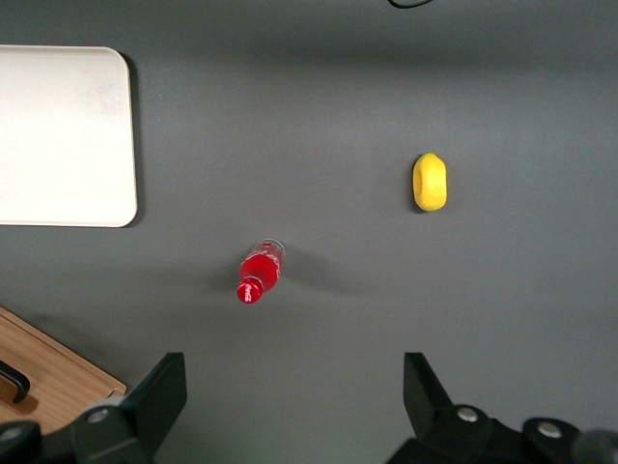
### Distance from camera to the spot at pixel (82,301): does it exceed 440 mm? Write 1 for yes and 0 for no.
1

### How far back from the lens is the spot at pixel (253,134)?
About 57 cm.

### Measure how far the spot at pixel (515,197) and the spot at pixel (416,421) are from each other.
About 56 cm.

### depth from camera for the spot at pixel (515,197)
About 59 cm.

